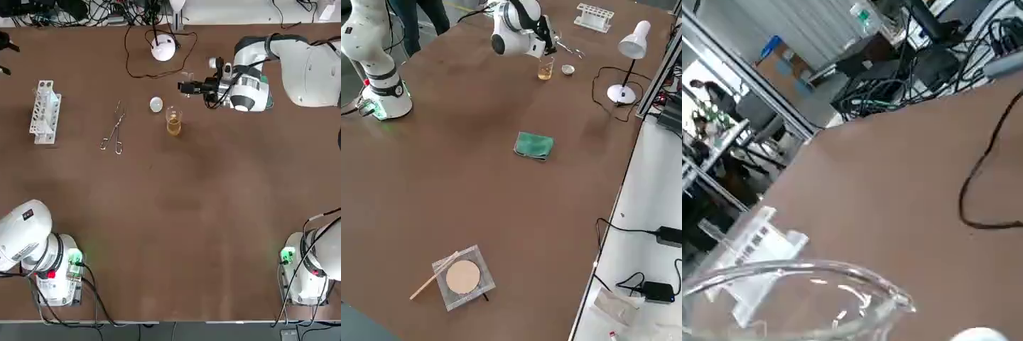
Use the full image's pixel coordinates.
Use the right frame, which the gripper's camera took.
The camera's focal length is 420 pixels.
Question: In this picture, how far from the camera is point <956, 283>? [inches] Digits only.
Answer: 17.7

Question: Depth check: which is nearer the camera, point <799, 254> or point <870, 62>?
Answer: point <799, 254>

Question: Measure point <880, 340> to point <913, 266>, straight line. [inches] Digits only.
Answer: 16.6

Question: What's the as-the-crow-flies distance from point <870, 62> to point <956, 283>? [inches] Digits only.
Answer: 34.4

